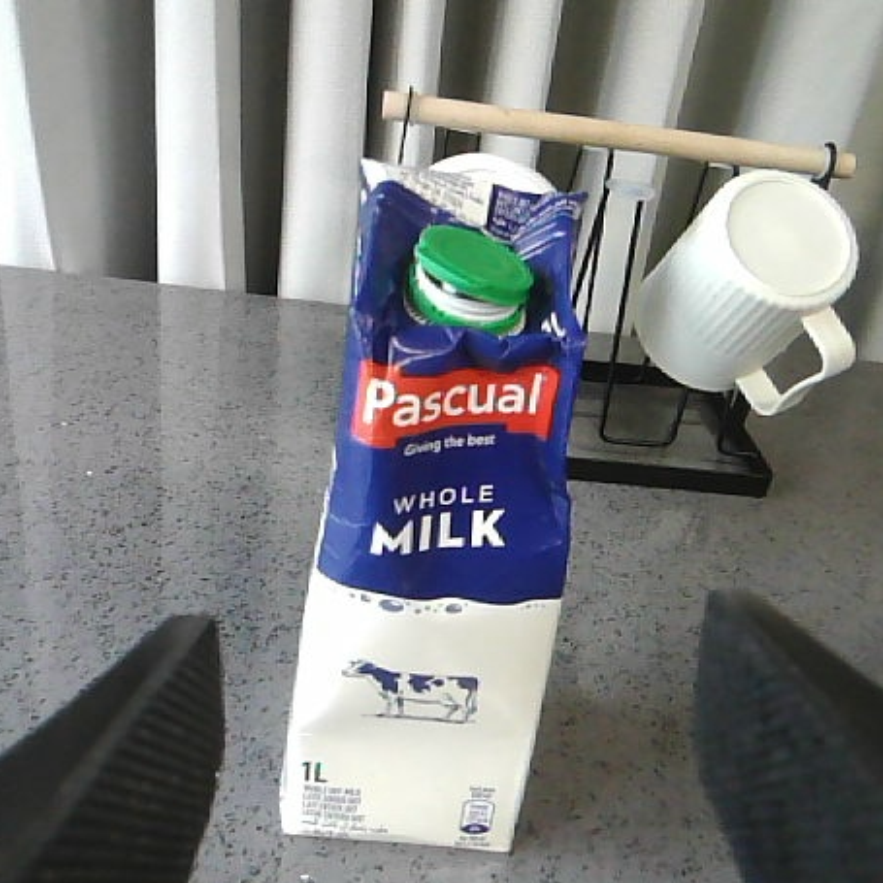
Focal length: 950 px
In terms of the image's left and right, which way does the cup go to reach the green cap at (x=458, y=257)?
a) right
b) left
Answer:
b
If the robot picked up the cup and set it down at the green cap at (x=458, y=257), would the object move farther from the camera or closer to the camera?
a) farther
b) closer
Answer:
b
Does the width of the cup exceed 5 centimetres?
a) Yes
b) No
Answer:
a
